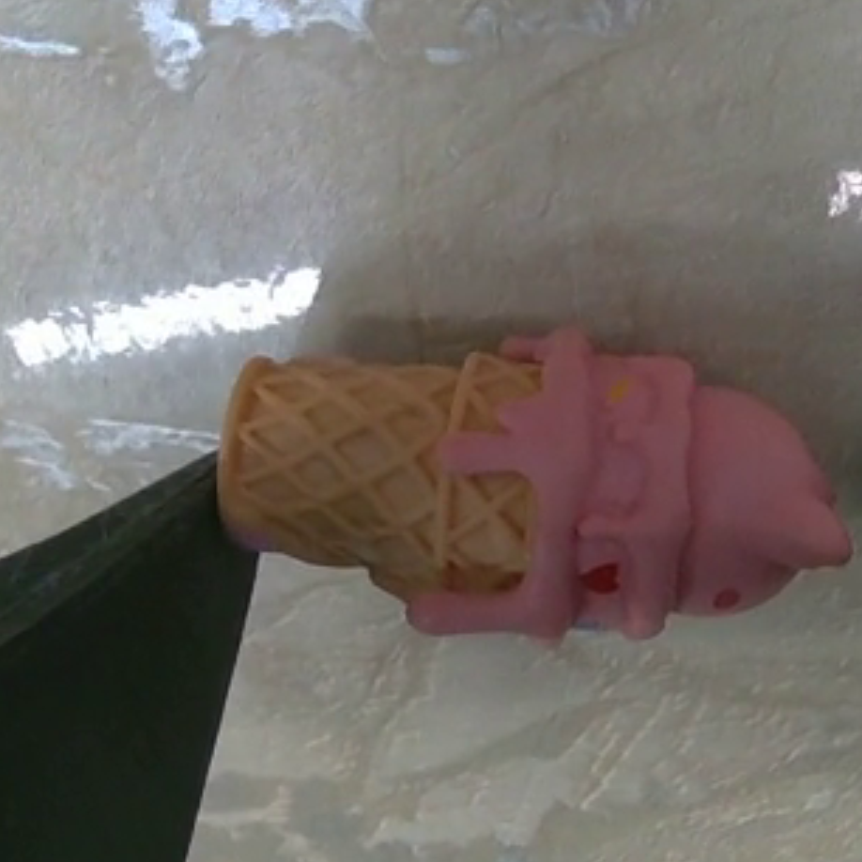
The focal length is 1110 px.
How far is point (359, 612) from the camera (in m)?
0.17
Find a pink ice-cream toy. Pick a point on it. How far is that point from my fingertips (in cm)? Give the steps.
Where the fingertips would meet: at (566, 474), depth ≈ 14.9 cm
Pink ice-cream toy: at (550, 485), depth ≈ 11.7 cm
Forward = object depth - fingertip depth = 11.7 - 14.9 = -3.2 cm
Right of the fingertips ≈ -0.1 cm
Down from the fingertips ≈ -0.3 cm
Distance = √(forward² + right² + down²) = √((-3.2)² + (-0.1)² + (-0.3)²) = 3.2 cm
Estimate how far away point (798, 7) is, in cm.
13.0
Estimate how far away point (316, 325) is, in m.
0.15
